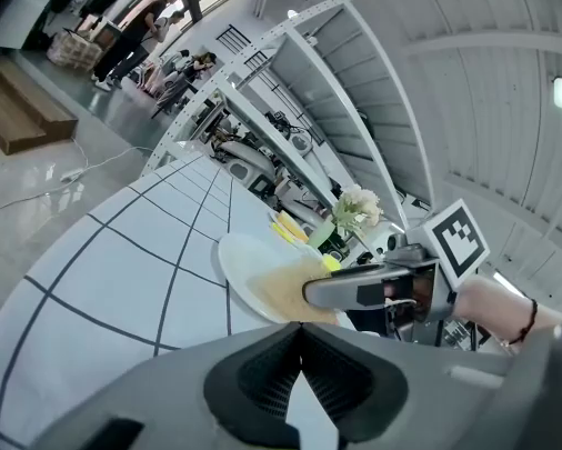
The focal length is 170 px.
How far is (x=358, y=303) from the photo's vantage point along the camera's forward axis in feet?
0.43

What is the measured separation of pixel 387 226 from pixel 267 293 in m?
2.19

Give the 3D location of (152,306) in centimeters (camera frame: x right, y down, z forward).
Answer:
(-8.6, 5.1, 9.0)

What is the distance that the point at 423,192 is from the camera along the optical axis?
1.35m

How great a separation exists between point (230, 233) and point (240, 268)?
58 mm

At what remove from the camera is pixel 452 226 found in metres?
0.11

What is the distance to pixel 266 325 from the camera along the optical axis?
148 millimetres

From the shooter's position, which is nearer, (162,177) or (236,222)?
(162,177)

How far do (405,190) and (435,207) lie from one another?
409 millimetres

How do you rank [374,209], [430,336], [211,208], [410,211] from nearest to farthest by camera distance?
[430,336], [211,208], [374,209], [410,211]

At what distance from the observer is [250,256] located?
23.4 cm

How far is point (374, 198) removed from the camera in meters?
0.48

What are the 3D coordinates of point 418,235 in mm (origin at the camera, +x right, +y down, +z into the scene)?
(132, 7, 132)

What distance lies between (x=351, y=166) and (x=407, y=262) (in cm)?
156.4

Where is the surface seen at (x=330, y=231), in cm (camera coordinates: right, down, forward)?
(17.5, 2.2, 57.6)

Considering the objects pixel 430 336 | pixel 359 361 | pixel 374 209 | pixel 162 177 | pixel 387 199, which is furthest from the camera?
pixel 387 199

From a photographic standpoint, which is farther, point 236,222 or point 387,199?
point 387,199

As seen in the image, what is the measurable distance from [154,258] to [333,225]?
0.54 metres

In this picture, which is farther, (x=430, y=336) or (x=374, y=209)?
(x=374, y=209)

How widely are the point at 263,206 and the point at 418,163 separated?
4.697 ft

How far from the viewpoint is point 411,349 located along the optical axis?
0.167ft

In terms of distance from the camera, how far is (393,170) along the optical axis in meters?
1.59

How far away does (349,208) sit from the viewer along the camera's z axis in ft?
1.66
